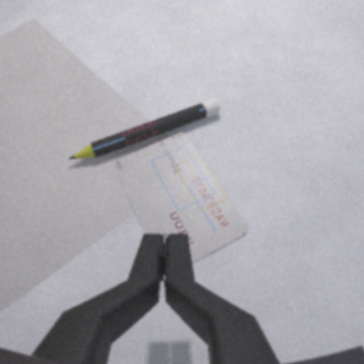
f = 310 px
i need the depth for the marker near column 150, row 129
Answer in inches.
8.2 inches.
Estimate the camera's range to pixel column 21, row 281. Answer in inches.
6.7 inches.
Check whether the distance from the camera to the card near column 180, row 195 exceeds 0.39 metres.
No.
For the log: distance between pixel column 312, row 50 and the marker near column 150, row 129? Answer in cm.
17.4 centimetres.
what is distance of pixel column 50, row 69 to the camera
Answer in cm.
27.2 centimetres.
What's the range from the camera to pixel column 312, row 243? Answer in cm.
16.8 centimetres.
